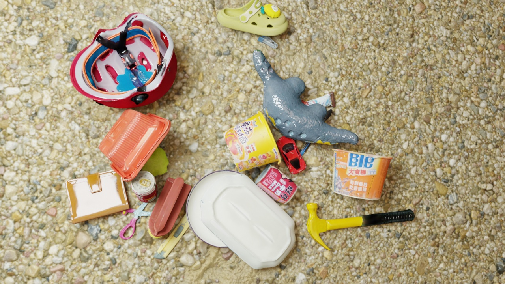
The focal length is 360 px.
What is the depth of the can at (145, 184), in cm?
84.4
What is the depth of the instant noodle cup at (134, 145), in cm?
82.6
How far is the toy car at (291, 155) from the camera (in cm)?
96.0
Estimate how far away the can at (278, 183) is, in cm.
93.1
